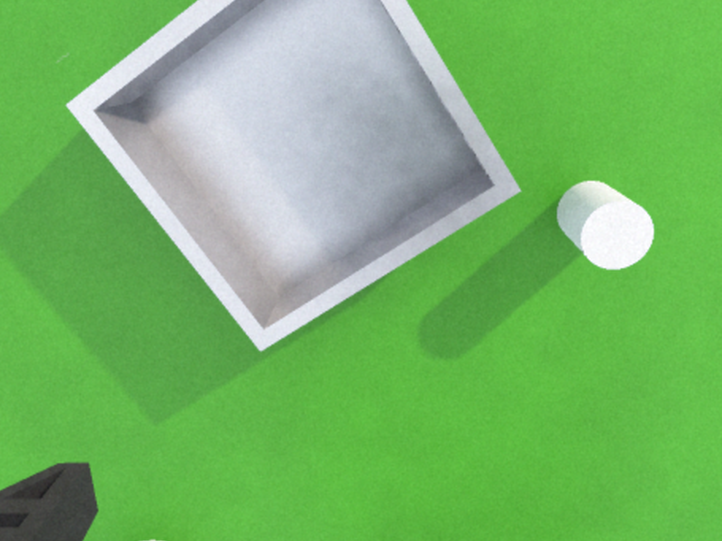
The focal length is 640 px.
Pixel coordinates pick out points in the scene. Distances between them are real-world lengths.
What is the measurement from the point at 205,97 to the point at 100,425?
14.0 cm

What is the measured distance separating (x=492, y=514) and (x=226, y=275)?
0.152 m

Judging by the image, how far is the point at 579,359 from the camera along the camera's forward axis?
0.782 ft

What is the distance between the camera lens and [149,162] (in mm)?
200

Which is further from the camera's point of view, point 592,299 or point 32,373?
point 32,373

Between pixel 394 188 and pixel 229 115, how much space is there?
0.060m

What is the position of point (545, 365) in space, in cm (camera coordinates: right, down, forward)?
(6.9, 3.6, 24.0)

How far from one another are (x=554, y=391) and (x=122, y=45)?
0.644 feet

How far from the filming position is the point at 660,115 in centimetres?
20.8

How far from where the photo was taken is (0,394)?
0.256 meters

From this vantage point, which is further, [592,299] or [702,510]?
[702,510]

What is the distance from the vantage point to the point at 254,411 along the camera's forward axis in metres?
0.253

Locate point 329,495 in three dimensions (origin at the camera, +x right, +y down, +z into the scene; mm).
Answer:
(-13, 93, 264)

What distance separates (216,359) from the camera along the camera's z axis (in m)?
0.246

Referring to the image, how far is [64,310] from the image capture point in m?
0.242

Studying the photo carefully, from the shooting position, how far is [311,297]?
204mm
